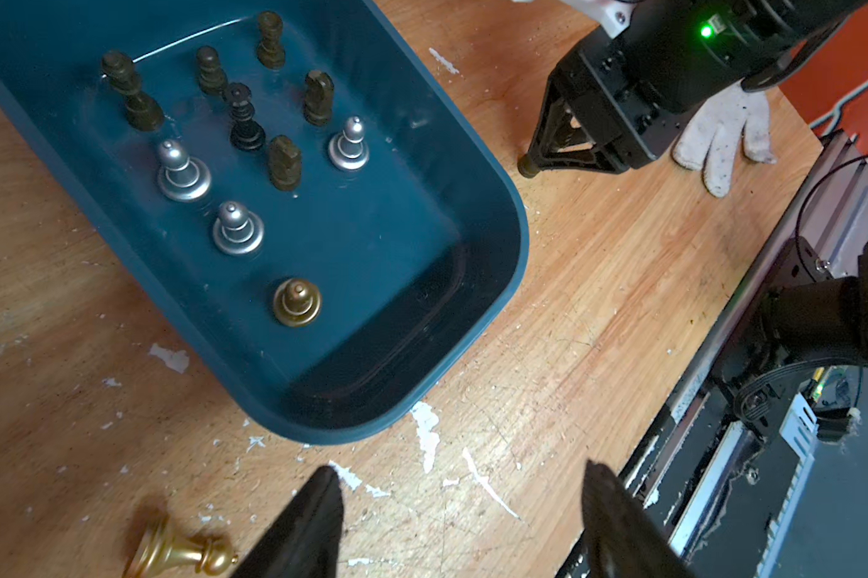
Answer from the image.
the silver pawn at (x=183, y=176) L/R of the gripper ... Left
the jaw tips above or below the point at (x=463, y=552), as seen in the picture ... Above
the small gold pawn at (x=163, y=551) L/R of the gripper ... Left
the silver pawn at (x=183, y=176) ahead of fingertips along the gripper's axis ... 6 inches
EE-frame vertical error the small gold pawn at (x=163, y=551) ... Down by 4 inches
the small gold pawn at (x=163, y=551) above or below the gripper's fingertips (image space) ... Below
